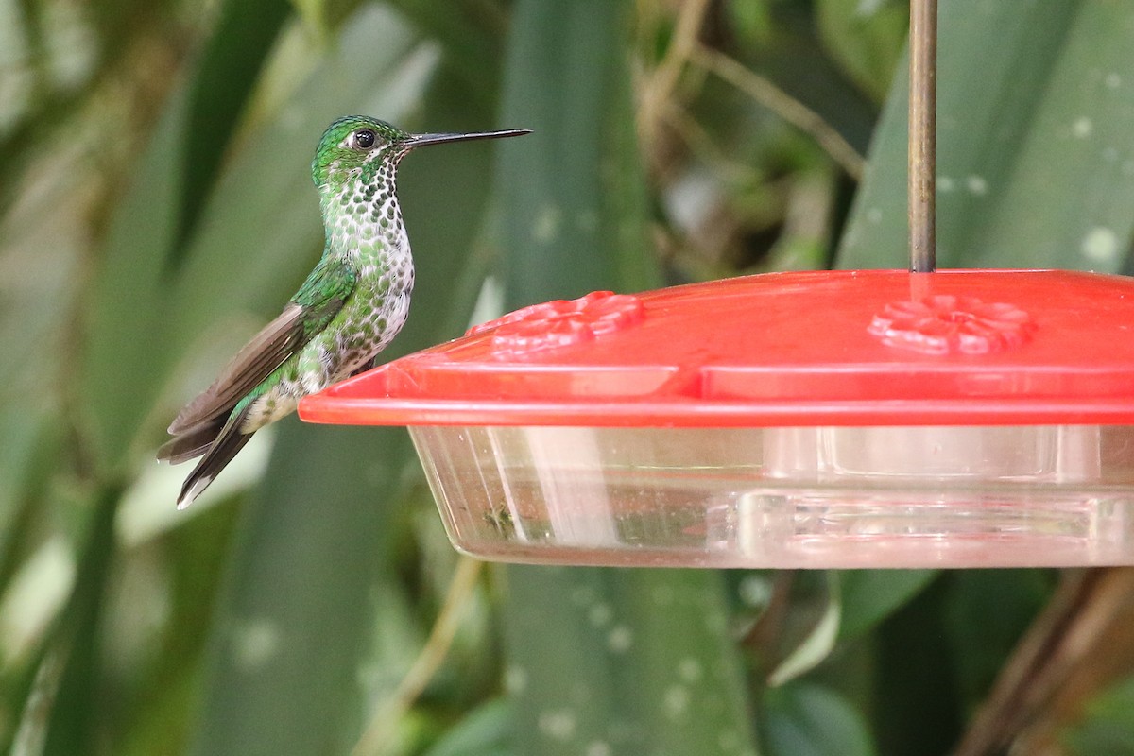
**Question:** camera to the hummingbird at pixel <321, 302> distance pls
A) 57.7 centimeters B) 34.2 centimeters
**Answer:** B

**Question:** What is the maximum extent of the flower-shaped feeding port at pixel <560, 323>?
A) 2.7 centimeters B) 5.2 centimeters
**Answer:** A

